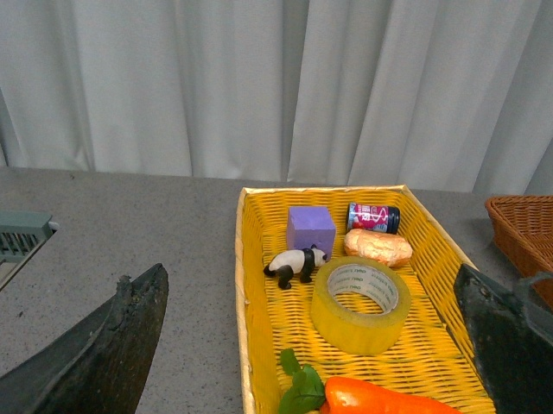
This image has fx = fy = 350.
Operator: Looking at this photo's reflection in a mirror, which side of the picture is the yellow basket at pixel 429,362 on, right or left?
Robot: left
Operator: Which way should the tape at pixel 361,334 be pushed to move it toward the middle of the photo, right or left?
Robot: left
